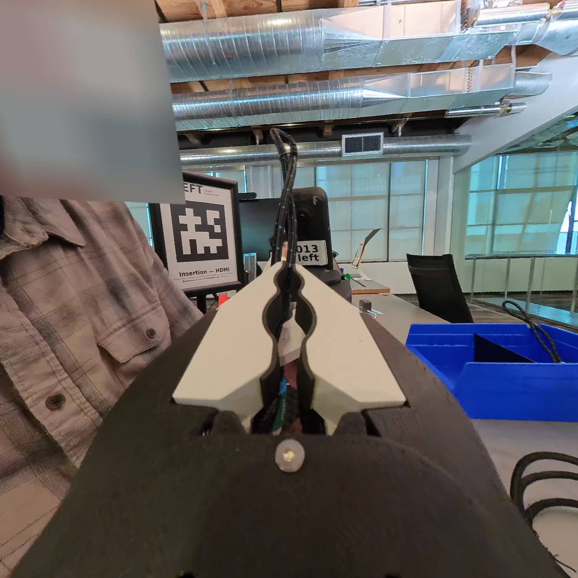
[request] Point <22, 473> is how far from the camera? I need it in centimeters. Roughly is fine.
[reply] Around 18 centimeters.
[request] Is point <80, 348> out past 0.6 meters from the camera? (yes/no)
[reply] no
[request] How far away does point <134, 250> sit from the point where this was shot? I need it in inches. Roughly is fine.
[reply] Estimated at 13 inches.
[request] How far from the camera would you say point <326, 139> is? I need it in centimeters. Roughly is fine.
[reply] It's 468 centimeters away.
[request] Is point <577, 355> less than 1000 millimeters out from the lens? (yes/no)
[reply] yes
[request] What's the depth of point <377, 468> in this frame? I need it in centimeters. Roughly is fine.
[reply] About 5 centimeters.
